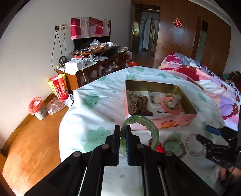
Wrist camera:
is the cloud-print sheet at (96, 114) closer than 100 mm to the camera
No
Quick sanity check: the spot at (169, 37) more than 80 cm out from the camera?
Yes
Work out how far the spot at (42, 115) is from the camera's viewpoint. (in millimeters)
849
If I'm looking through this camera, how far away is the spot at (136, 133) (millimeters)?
198
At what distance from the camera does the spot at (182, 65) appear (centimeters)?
80.0
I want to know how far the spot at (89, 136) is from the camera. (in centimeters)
17.4
